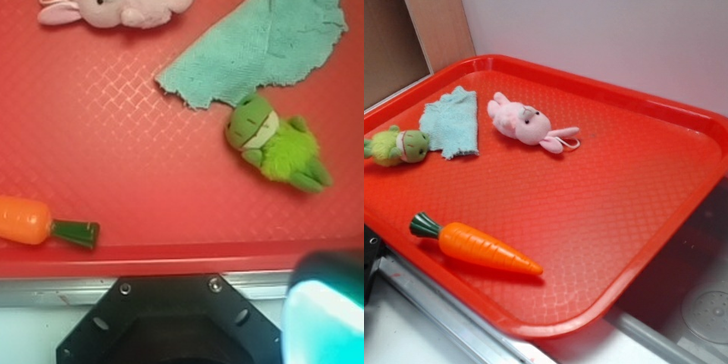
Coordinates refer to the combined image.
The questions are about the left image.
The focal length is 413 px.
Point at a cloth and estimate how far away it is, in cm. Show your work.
Position in the image: (273, 31)
Endpoints: (236, 9), (299, 82)
Size in the image = √((299 - 236)² + (82 - 9)²) = 96 px
Physical size ≈ 6.9 cm
Depth = focal length · physical size / size in the image = 413 · 6.9 / 96 = 29.7 cm
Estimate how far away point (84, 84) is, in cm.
29.4
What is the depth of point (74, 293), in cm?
28.8
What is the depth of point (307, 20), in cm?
29.5
